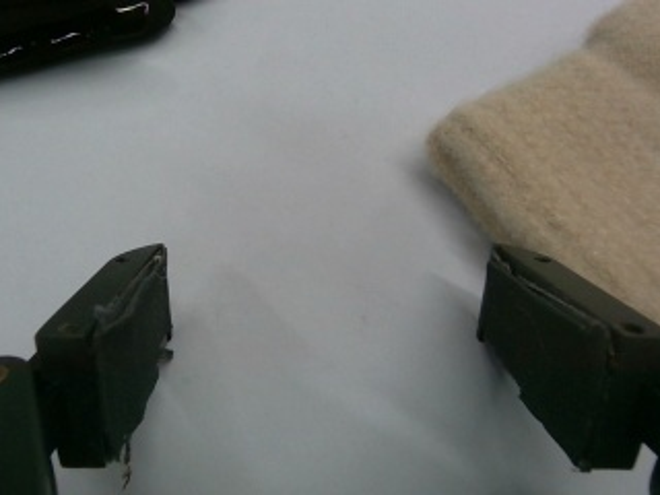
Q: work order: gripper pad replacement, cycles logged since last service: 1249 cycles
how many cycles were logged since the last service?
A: the work order says 1249 cycles were logged.
Q: Depth to the spot at (5, 42), please. A rough figure will do.
A: Approx. 14 centimeters
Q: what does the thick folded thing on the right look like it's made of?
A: some kind of fuzzy fabric, like wool or felt
Q: Which has the lower depth value, point (597, 413) or point (411, 265)?
A: Point (597, 413)
Q: What is the depth value of point (526, 417)? A rough figure will do.
A: Approx. 10 centimeters
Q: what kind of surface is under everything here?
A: a plain, whitish surface
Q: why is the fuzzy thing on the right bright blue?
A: it's not blue, it's beige
